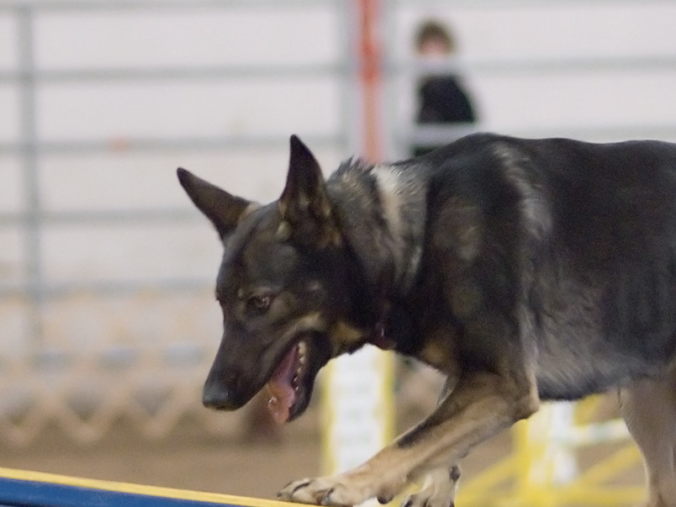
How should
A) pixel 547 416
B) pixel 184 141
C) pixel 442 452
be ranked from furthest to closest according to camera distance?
pixel 184 141
pixel 547 416
pixel 442 452

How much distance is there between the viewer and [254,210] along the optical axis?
18.2 feet

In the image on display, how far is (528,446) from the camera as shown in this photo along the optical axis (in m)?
13.1

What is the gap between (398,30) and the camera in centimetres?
2071

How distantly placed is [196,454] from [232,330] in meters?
11.8

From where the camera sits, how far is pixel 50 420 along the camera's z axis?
19.6 meters

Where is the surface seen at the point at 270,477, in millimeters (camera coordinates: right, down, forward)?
(-273, 907, 15039)

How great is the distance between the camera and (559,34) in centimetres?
2078

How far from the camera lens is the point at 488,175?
5562 millimetres

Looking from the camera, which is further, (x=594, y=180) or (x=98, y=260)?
(x=98, y=260)

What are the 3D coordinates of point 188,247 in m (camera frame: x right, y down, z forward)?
(-0.82, -0.03, 20.46)

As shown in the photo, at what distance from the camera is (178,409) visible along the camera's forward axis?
19.3 metres

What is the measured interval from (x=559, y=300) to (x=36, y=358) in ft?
43.1

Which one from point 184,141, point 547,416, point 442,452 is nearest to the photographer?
point 442,452

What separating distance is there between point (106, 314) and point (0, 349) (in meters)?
0.61

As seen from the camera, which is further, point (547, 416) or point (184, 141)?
point (184, 141)

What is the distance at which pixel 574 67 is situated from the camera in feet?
62.3

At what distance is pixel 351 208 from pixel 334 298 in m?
0.17

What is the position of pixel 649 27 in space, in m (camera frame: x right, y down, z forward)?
(1.73, -1.26, 20.76)

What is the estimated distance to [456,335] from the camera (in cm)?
539

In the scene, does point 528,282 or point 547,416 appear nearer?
point 528,282

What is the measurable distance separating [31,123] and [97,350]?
1.46 m

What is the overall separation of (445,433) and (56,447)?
1280 cm
